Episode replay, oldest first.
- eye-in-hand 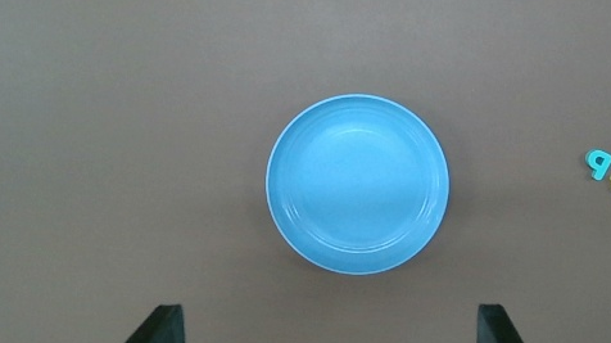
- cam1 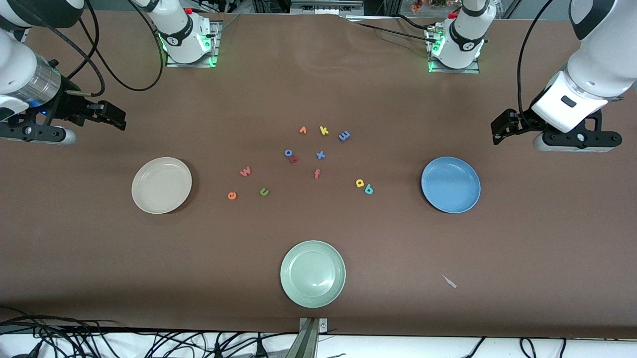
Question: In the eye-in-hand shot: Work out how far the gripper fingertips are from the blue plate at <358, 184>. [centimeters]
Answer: 39.3 centimetres.

